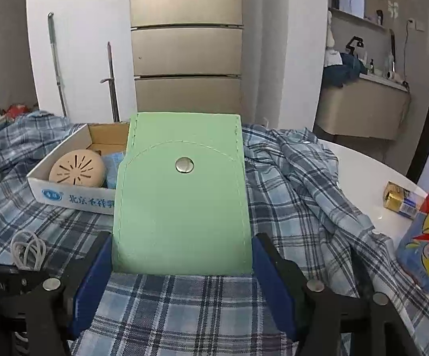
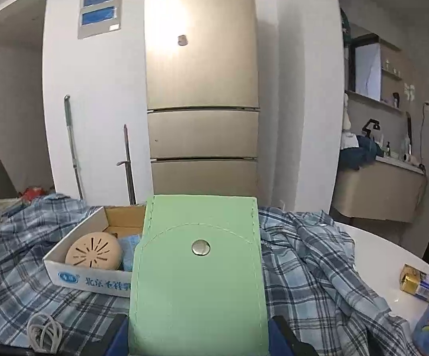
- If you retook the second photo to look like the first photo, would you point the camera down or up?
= down
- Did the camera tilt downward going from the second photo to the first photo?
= yes
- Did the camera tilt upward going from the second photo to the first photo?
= no
